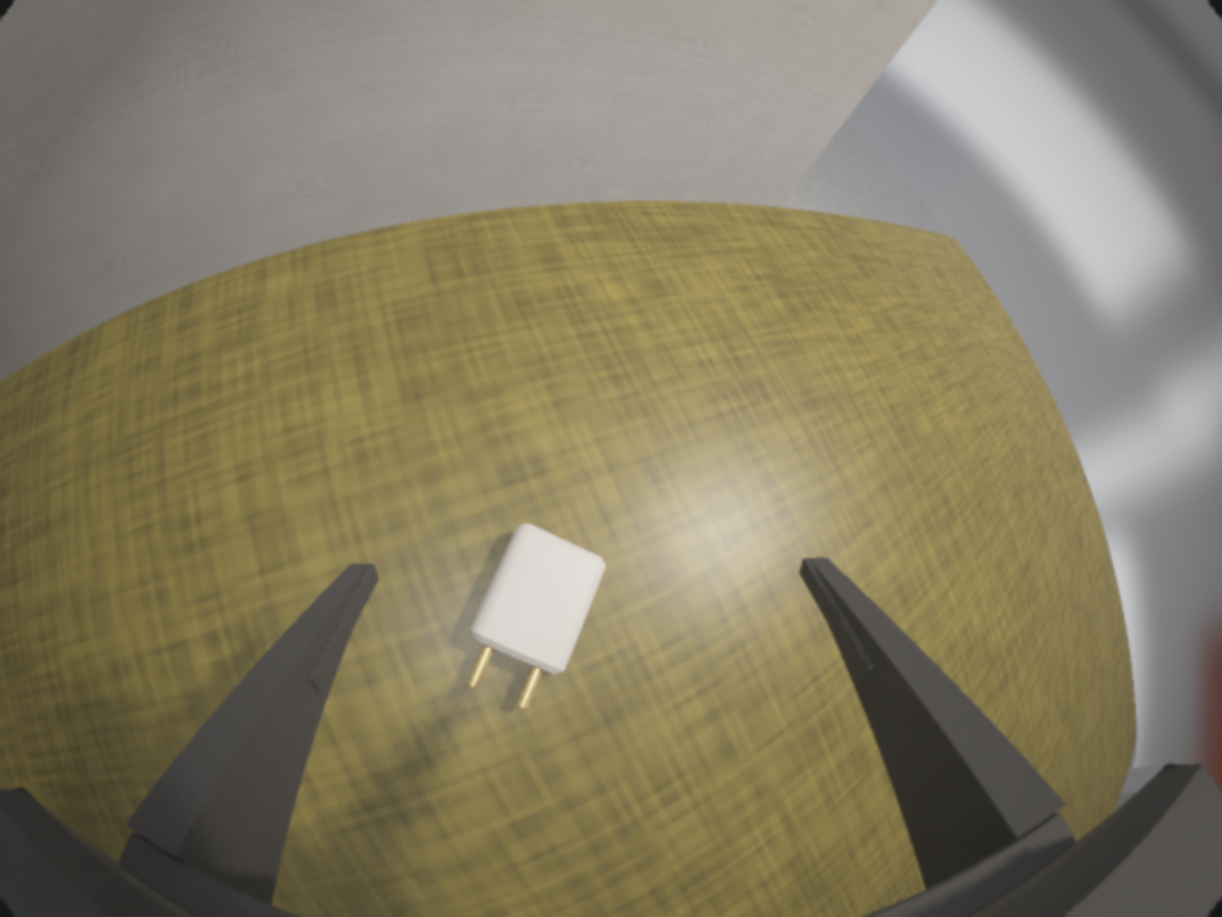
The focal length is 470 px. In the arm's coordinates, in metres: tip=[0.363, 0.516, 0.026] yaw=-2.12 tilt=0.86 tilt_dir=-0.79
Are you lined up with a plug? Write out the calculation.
Plug: pixel (535, 604)
Spot straight below the gripper: (534, 603)
Offset right in the picture ~ 0.000 m
Offset up in the picture ~ 0.000 m
Picture right, in the arm's axes = (cos(yaw), sin(yaw)) = (cos(-2.12), sin(-2.12)) = (-0.522, -0.853)
Picture up, in the arm's axes = (-sin(yaw), cos(yaw)) = (0.853, -0.522)
Move = offset right * picture right + offset up * picture up = 0.000 * (-0.522, -0.853) + 0.000 * (0.853, -0.522) = (0.000, 0.000) m
Goal = tip + move = (0.363, 0.516) + (0.000, 0.000) = (0.363, 0.516) m
Distance to move = sqrt(0.000**2 + 0.000**2) = 0.000 m
Lined up (within 0.02 m)? 0.000 < 0.02, so yes
